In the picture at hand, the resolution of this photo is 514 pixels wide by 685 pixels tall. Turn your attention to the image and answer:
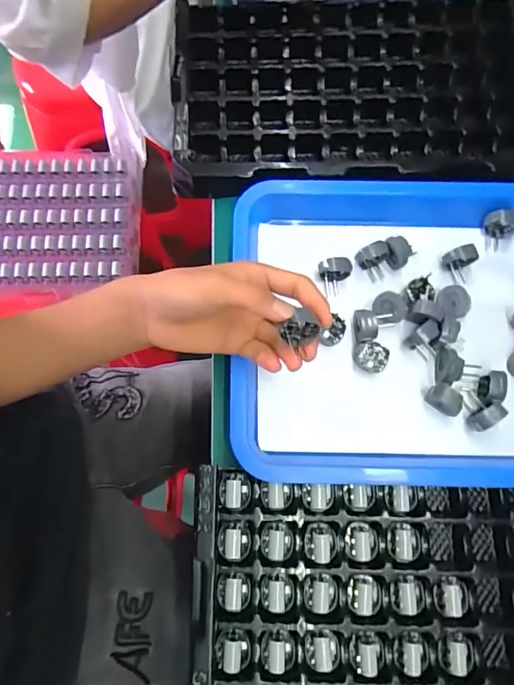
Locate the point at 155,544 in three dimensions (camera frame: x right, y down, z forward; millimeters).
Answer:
(-112, 223, 473)

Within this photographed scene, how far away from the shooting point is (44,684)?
1.322 ft

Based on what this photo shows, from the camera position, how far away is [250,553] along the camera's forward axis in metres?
0.334

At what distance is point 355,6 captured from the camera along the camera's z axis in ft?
1.562

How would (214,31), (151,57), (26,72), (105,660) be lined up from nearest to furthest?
(105,660), (214,31), (151,57), (26,72)

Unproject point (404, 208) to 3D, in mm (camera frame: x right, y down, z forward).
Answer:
(135, -123, 426)

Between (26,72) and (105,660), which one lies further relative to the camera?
(26,72)

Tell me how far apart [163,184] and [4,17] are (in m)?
0.824

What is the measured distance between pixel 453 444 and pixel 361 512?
0.106 m

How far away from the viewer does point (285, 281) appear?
32.6 cm

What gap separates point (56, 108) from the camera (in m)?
0.770

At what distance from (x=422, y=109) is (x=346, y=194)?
126mm

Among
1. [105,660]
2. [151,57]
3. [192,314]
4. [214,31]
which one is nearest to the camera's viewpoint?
[192,314]

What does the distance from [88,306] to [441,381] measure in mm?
296

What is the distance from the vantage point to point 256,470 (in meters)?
0.343

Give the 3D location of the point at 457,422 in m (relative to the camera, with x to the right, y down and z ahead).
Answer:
(0.172, 0.070, 0.391)

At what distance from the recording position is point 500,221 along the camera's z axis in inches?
16.53

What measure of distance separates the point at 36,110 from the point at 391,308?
0.730 meters

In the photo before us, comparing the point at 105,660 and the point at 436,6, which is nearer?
the point at 105,660

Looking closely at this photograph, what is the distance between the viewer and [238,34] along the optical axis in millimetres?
466

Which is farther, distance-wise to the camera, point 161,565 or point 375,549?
point 161,565

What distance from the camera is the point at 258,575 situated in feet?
1.065

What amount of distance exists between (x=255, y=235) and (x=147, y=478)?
0.330m
